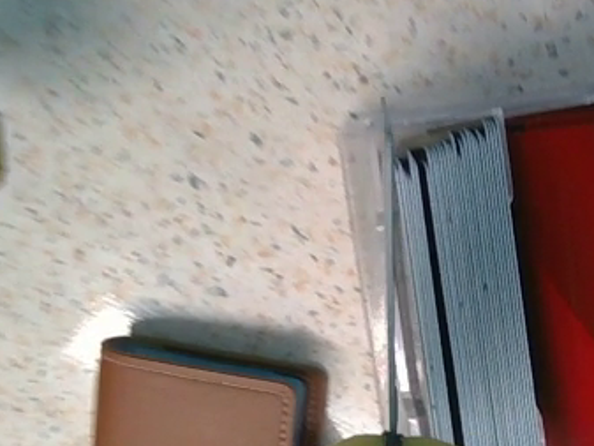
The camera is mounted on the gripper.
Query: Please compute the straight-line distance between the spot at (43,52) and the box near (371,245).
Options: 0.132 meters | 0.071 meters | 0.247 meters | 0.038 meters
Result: 0.132 meters
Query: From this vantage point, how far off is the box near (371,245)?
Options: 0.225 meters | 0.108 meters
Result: 0.225 meters
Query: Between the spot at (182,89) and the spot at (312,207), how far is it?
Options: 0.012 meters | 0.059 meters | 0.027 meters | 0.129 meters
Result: 0.059 meters
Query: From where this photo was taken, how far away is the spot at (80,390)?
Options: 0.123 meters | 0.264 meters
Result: 0.264 meters
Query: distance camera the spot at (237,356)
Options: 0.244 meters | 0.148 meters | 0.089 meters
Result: 0.244 meters
